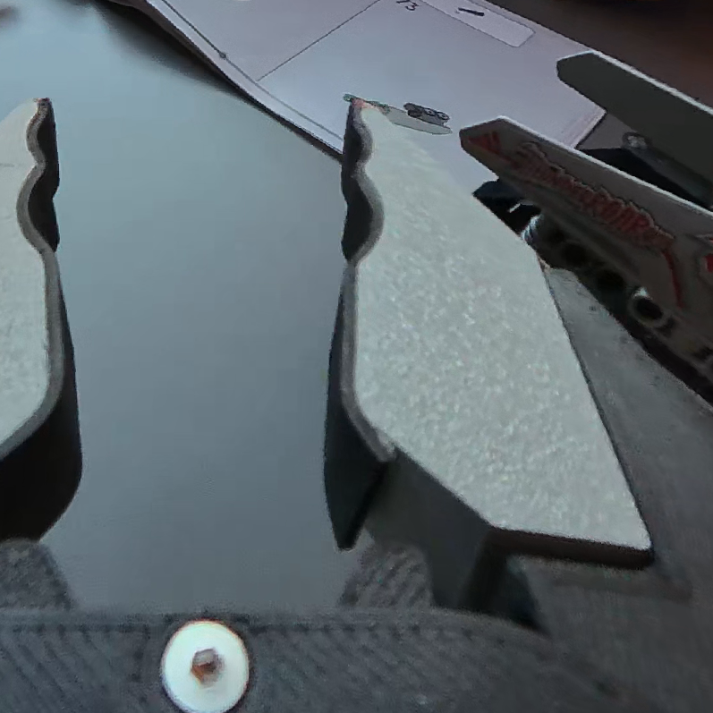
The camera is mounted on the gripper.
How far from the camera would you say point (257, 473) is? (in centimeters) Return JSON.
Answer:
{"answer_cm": 18.8}
